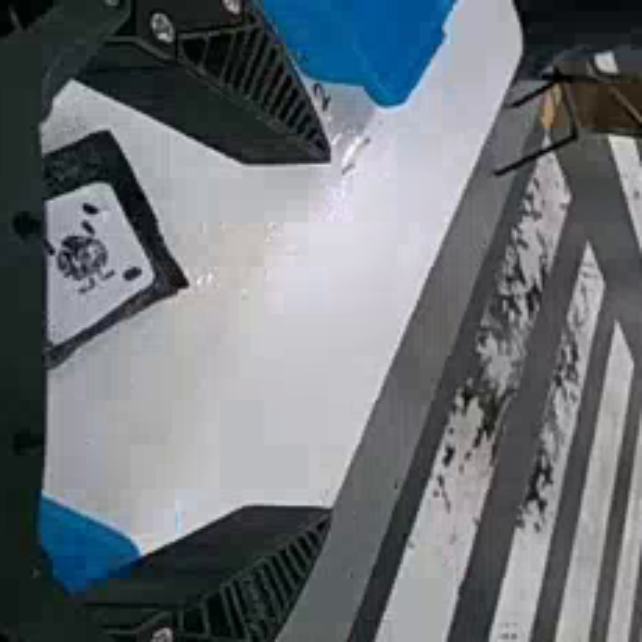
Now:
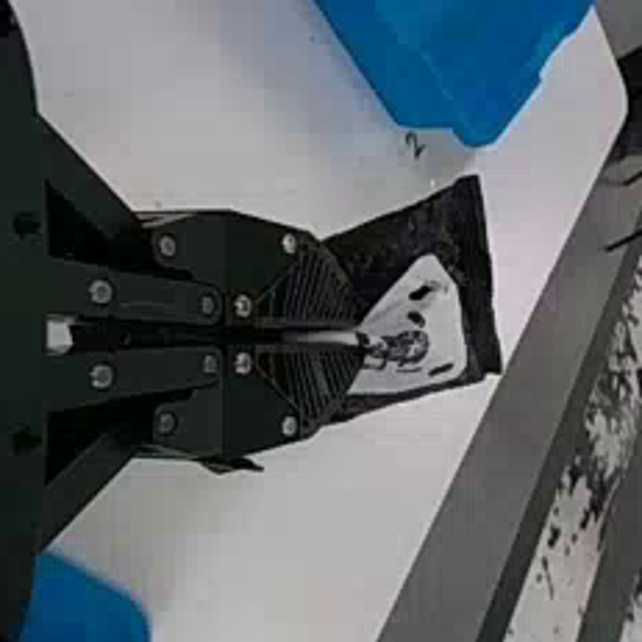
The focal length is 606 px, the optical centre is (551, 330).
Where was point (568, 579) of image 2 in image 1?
[463, 493]
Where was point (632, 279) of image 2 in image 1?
[521, 204]
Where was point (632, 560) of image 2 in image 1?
[522, 472]
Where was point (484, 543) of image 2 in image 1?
[383, 465]
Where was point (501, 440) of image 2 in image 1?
[395, 366]
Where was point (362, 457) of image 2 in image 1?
[291, 398]
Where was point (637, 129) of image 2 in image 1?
[529, 55]
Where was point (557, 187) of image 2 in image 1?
[458, 131]
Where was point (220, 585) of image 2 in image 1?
[173, 519]
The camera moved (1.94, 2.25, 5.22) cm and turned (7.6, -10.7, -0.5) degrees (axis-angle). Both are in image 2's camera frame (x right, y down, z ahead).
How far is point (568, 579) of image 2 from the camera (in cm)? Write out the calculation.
In image 1: (463, 493)
Lens distortion: small
Corrected for the turn = (463, 493) rotated by (-7.6, 10.7, 0.5) degrees = (574, 581)
Shift in x = 574 − 568 = 6 px, too small to triangulate
Depth by eye ≈ 201.3 cm
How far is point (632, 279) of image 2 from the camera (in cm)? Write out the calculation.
In image 1: (521, 204)
Lens distortion: small
Corrected for the turn = (521, 204) rotated by (-7.6, 10.7, 0.5) degrees = (635, 286)
Shift in y = 286 − 279 = 7 px, too small to triangulate
Depth by eye ≈ 261.1 cm
